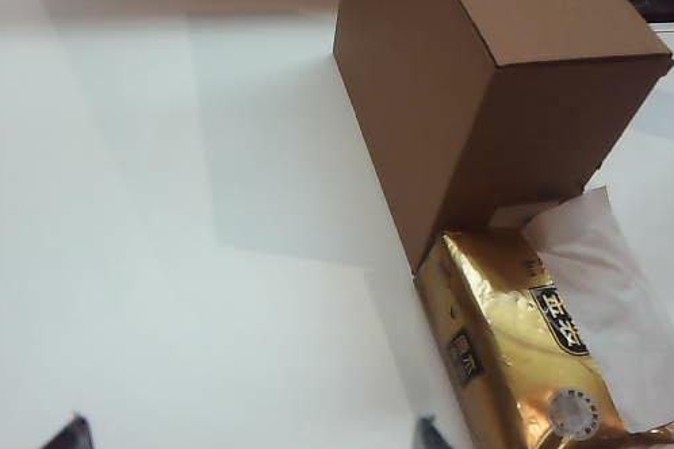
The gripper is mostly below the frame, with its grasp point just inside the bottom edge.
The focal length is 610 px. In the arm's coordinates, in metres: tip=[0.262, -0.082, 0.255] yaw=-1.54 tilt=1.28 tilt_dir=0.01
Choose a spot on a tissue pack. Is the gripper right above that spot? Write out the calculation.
Tissue pack: pixel (550, 433)
Spot straight below the gripper: below the image
Gap right in the image ~ 0.134 m
Gap up in the image ~ 0.084 m
Image right, in the arm's axes = (cos(yaw), sin(yaw)) = (cos(-1.54), sin(-1.54)) = (0.031, -1.000)
Image up, in the arm's axes = (-sin(yaw), cos(yaw)) = (1.000, 0.031)
Move = gap right * image right + gap up * image up = 0.134 * (0.031, -1.000) + 0.084 * (1.000, 0.031) = (0.088, -0.131) m
New position = tip + move = (0.262, -0.082) + (0.088, -0.131) = (0.350, -0.213) m
Length of the move = sqrt(0.088**2 + (-0.131)**2) = 0.158 m
Lined up (within 0.02 m)? 0.158 >= 0.02, so no
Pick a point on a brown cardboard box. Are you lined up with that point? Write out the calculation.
Brown cardboard box: pixel (498, 64)
Spot straight below the gripper: below the image
Gap right in the image ~ 0.094 m
Gap up in the image ~ 0.193 m
Image right, in the arm's axes = (cos(yaw), sin(yaw)) = (cos(-1.54), sin(-1.54)) = (0.031, -1.000)
Image up, in the arm's axes = (-sin(yaw), cos(yaw)) = (1.000, 0.031)
Move = gap right * image right + gap up * image up = 0.094 * (0.031, -1.000) + 0.193 * (1.000, 0.031) = (0.196, -0.088) m
New position = tip + move = (0.262, -0.082) + (0.196, -0.088) = (0.458, -0.170) m
Length of the move = sqrt(0.196**2 + (-0.088)**2) = 0.215 m
Lined up (within 0.02 m)? 0.215 >= 0.02, so no
